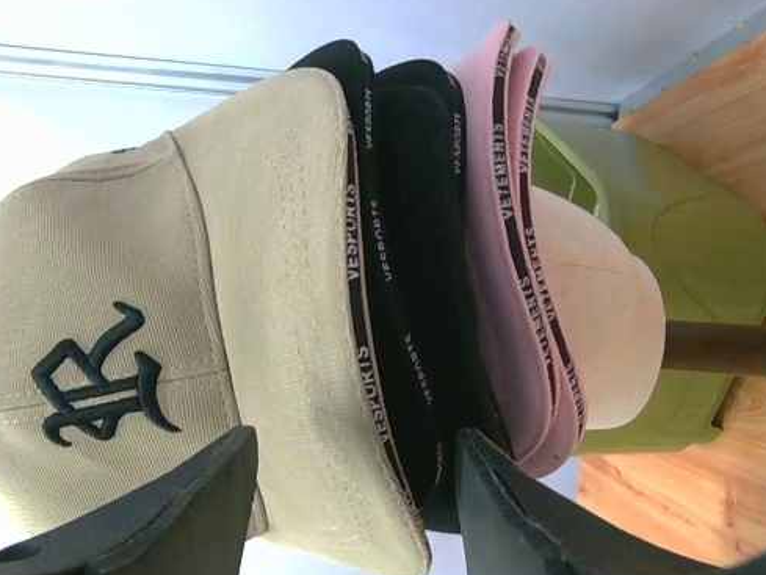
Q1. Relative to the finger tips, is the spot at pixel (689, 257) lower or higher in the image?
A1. The spot at pixel (689, 257) is higher in the image.

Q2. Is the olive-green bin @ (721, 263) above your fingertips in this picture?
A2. Yep.

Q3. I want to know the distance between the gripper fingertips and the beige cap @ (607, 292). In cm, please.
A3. Looks like 14 cm.

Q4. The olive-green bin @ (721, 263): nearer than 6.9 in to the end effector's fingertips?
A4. Nope

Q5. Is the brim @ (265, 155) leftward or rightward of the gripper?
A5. I'd say left.

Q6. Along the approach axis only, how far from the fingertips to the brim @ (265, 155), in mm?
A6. I'd say 78 mm.

